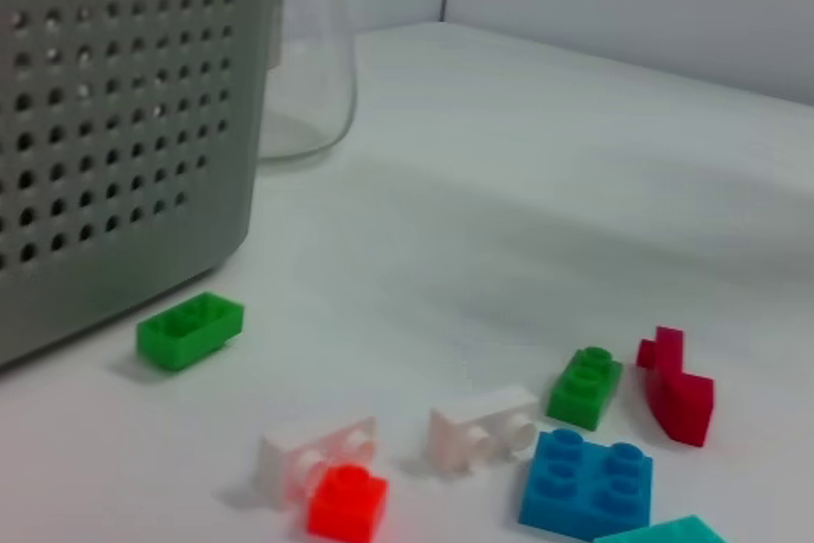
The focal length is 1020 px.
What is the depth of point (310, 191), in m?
0.469
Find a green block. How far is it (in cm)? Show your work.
Pixel: (177, 338)
Edges: (141, 355), (244, 307)
Span in the image = sqrt((244 - 141)^2 + (355 - 307)^2) = 114 px
True span ≈ 3.5 cm
Distance from the camera = focal length * true span / span in the image = 1020 * 3.5 / 114 = 31.3 cm
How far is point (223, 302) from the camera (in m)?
0.323
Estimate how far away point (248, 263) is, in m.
0.385
